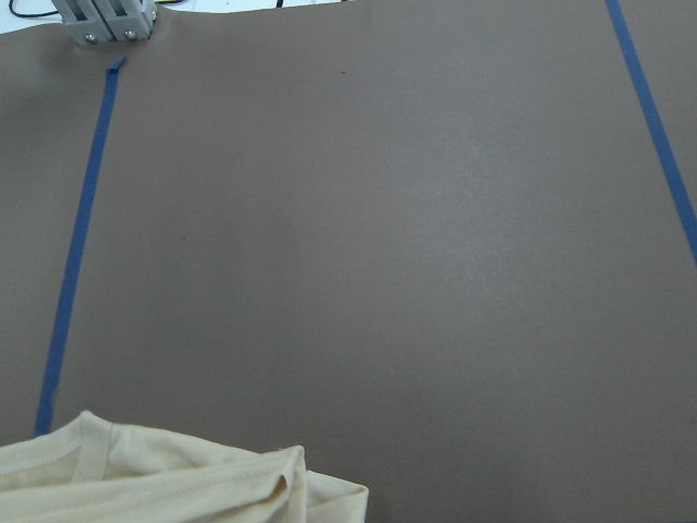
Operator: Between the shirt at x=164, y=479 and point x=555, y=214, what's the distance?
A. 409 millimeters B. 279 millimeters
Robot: B
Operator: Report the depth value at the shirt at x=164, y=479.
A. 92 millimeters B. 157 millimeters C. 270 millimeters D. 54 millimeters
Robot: C
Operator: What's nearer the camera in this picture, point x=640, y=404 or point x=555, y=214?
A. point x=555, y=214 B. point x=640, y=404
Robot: B
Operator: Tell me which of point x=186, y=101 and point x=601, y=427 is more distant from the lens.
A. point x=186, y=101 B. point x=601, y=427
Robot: A
